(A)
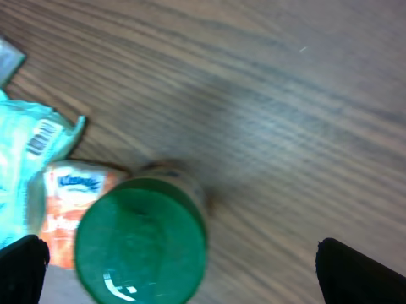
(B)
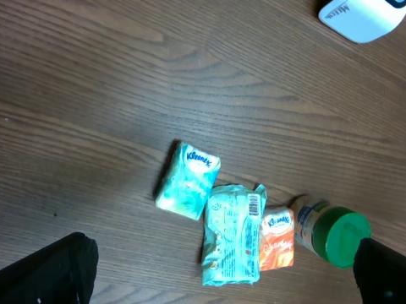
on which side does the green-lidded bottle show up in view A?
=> left
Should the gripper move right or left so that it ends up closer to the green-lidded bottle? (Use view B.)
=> right
